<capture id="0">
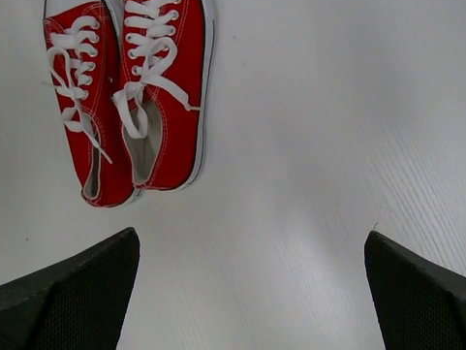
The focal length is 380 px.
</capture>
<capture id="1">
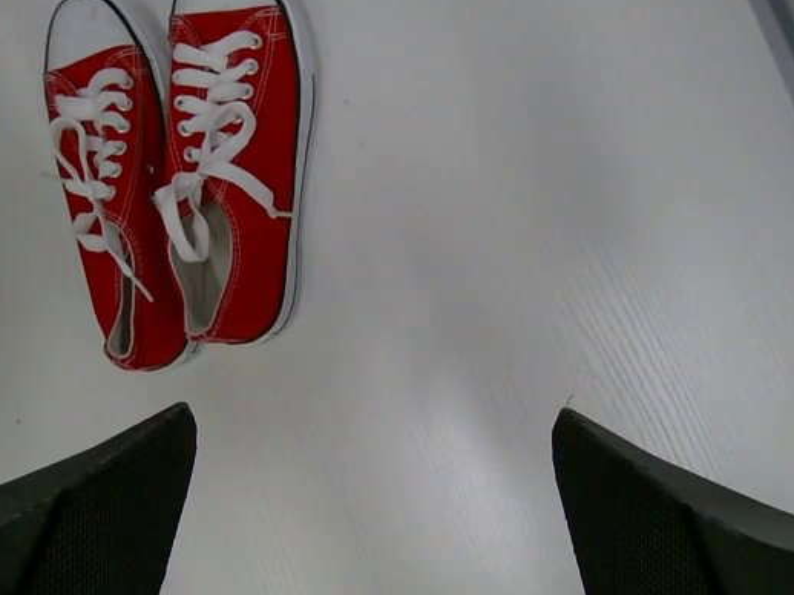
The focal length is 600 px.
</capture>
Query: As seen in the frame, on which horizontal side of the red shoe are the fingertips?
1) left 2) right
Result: 2
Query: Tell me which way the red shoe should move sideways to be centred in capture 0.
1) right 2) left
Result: 1
